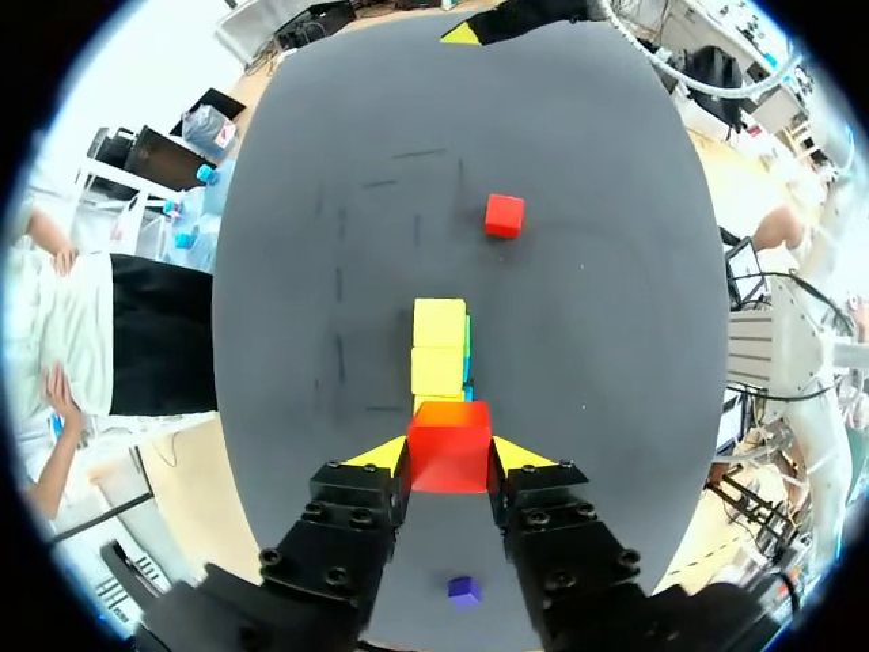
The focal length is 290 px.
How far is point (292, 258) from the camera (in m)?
0.282
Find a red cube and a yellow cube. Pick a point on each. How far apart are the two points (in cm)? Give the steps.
Red cube: at (505, 211), depth: about 22.8 cm
Yellow cube: at (439, 318), depth: about 17.5 cm
Gap in the image plane: about 11.1 cm
Depth gap = 22.8 - 17.5 = 5.3 cm
Straight-line distance = sqrt(gap in the image plane^2 + depth gap^2) = sqrt(11.1^2 + 5.3^2) = 12.3 cm
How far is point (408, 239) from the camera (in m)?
0.268
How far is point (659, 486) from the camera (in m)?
0.240
